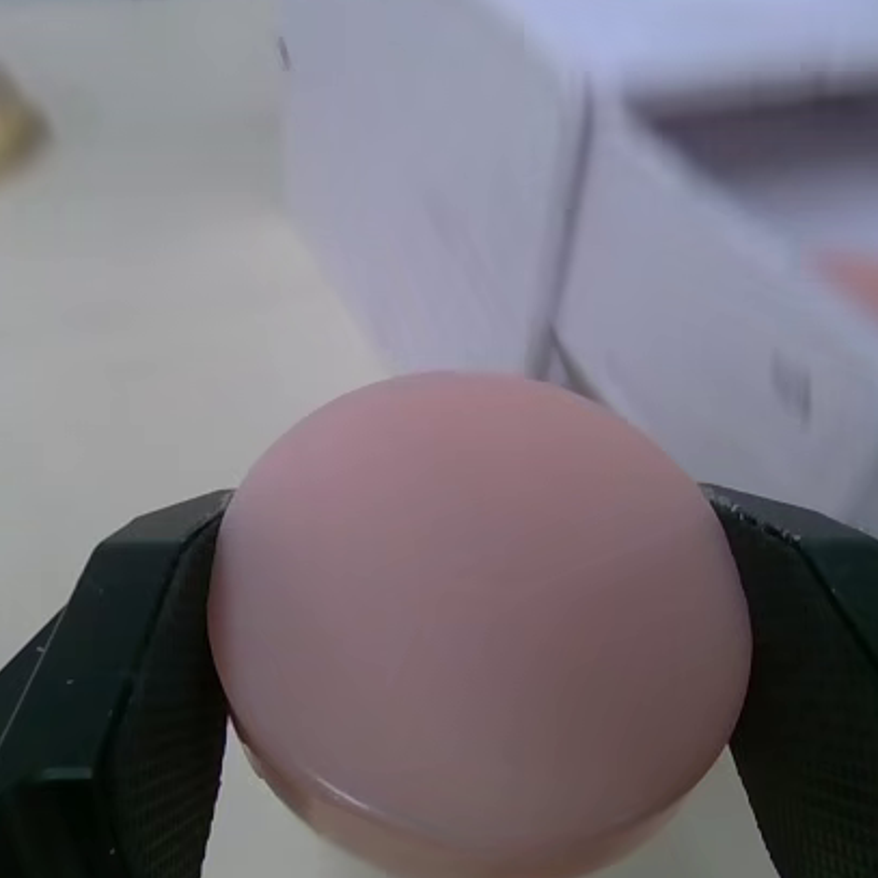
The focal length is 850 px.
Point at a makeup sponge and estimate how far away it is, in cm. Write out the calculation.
Location: (477, 620)
Edges: (273, 444), (671, 808)
Span in pixels = √((671 - 273)² + (808 - 444)²) = 539 px
True span ≈ 5.3 cm
Distance from the camera = focal length × true span / span in pixels = 850 × 5.3 / 539 = 8.4 cm
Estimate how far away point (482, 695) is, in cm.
7.4
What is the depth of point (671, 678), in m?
0.08
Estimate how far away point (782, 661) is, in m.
0.07
